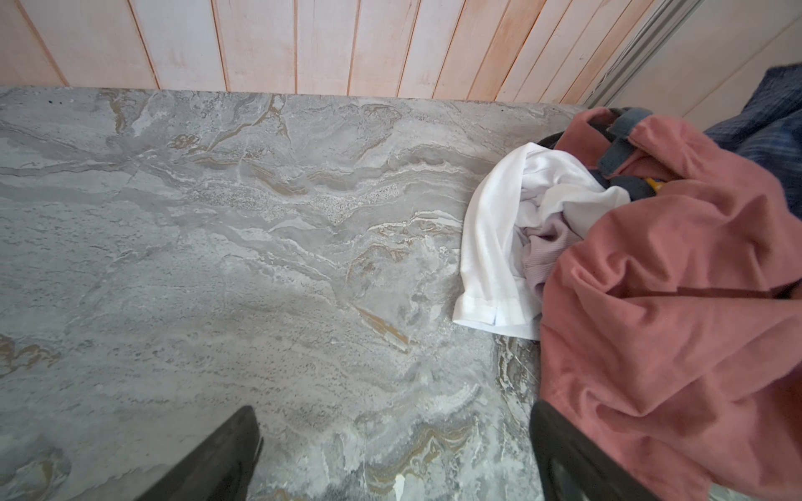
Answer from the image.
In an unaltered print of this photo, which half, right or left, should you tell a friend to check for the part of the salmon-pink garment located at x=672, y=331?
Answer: right
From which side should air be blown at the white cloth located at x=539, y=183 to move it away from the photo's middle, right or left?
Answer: left
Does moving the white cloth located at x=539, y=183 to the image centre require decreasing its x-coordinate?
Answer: yes
